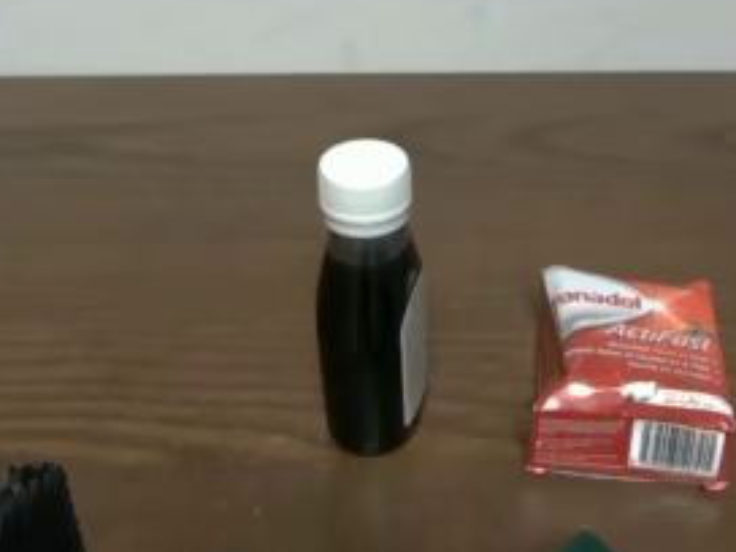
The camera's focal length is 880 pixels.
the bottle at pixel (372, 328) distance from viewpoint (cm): 29.1
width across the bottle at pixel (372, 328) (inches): 1.4
